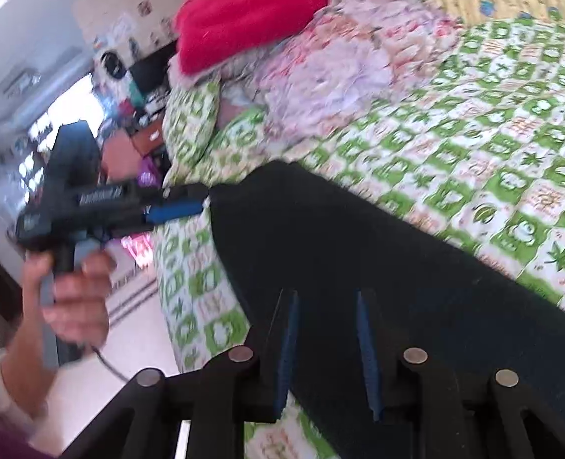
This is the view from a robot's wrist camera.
The spot at (x=546, y=206) appears at a camera distance of 18.1 centimeters.
The spot at (x=433, y=137) lies at roughly 31.4 centimeters from the camera.
The spot at (x=316, y=86) appears at a camera distance of 45.4 centimeters.
Measured from the camera, the spot at (x=455, y=436) is 4.5 centimeters away.
Along the optical axis, the spot at (x=481, y=267) is offset behind the spot at (x=376, y=387) by 9.9 centimeters.
Relative to the camera, the spot at (x=375, y=166) sits at a depth of 33.0 centimeters.
